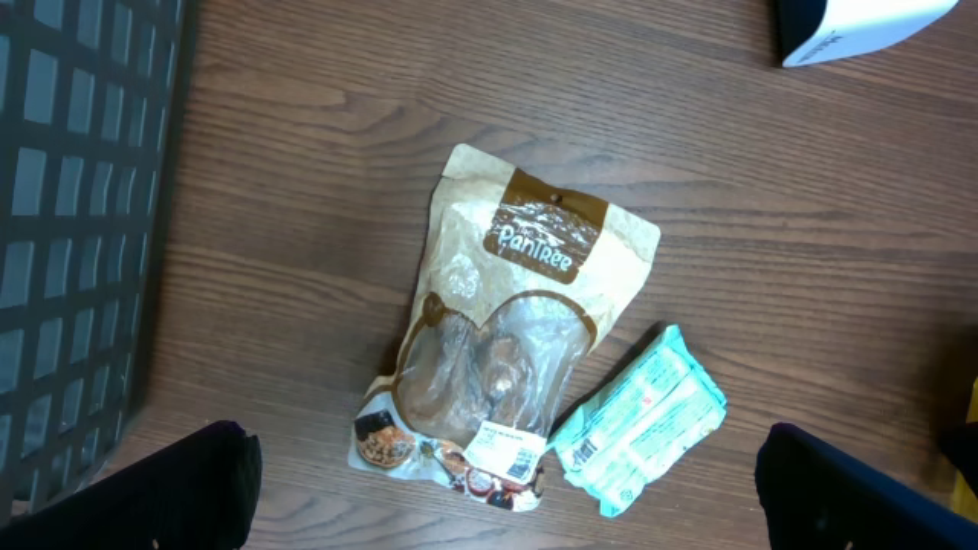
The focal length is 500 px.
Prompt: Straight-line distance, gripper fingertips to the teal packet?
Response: 277 millimeters

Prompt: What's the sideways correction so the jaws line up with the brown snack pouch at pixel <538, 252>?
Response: 32 millimeters to the right

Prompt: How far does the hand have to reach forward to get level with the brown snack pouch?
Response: 235 millimeters

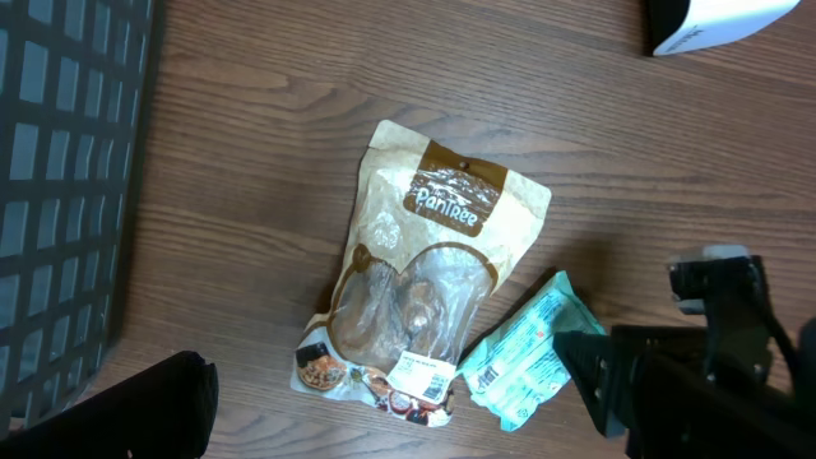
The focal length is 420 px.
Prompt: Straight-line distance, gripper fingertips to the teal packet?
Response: 277 millimeters

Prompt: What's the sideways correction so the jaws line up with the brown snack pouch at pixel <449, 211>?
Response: 32 millimeters to the right

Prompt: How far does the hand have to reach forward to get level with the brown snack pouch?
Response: 235 millimeters

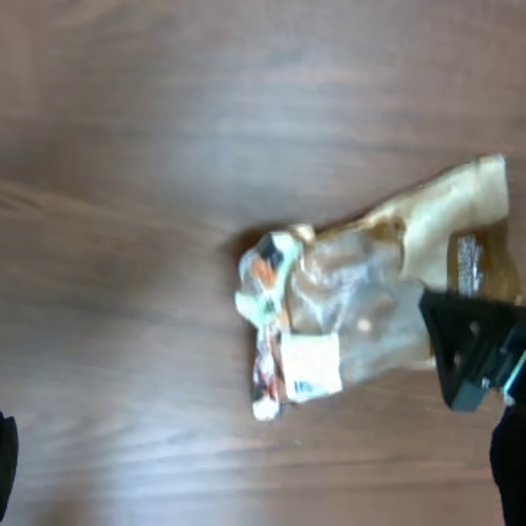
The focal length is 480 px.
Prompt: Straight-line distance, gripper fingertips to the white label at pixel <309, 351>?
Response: 236 millimeters

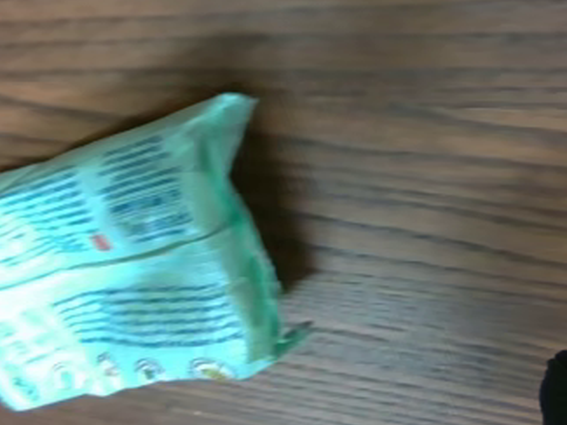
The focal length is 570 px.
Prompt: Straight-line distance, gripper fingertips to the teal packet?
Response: 75 millimeters

